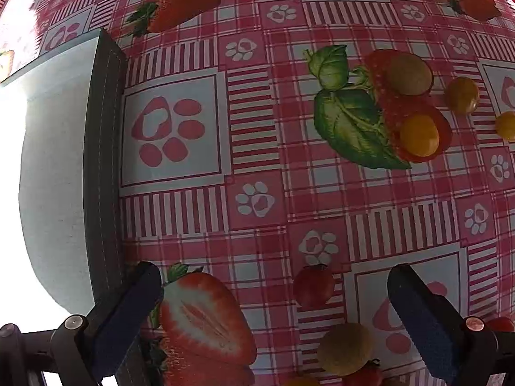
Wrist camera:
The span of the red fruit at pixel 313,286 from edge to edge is 2 cm.
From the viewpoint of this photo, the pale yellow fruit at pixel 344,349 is 11 cm away.
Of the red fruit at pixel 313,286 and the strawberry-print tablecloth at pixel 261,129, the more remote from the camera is the strawberry-print tablecloth.
